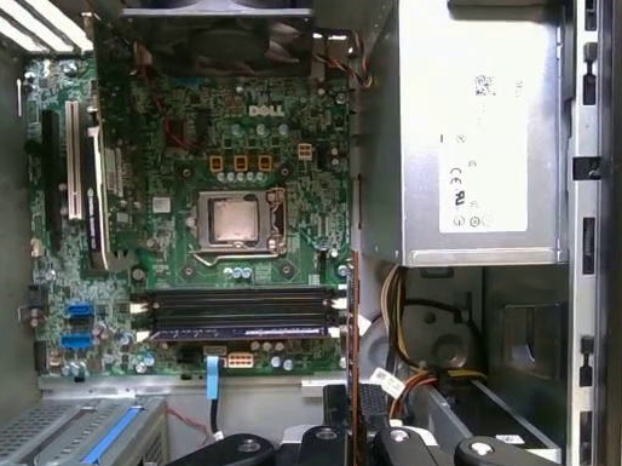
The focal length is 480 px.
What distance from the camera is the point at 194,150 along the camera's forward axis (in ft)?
1.20

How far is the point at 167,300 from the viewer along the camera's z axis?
0.36m

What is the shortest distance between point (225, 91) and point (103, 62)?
93 mm

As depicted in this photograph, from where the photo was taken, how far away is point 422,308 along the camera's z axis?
0.38 meters

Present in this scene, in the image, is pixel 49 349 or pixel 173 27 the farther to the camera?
pixel 49 349

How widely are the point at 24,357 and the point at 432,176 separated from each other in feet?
1.06

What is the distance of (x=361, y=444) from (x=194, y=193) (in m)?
0.27

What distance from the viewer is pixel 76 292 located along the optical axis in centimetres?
36.6

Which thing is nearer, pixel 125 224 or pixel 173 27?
pixel 173 27

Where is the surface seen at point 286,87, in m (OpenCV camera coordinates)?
(-0.019, -0.111, 0.371)

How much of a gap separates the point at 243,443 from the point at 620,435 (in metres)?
0.20

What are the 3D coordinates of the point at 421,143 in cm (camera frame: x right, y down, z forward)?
(5.3, -4.2, 22.9)

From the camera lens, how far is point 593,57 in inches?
8.68

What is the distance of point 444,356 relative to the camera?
1.265ft

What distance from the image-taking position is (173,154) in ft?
1.21

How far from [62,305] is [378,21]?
30.3 cm

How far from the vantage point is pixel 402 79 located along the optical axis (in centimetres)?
22.9

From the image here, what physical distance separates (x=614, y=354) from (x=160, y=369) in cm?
30.3

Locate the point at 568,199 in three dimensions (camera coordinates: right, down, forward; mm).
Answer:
(124, -16, 229)

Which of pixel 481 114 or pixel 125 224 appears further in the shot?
pixel 125 224

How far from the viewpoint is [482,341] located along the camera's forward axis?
0.38 m

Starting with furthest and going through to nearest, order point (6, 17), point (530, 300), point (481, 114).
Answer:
1. point (6, 17)
2. point (530, 300)
3. point (481, 114)

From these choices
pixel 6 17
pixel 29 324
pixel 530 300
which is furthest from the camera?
pixel 29 324
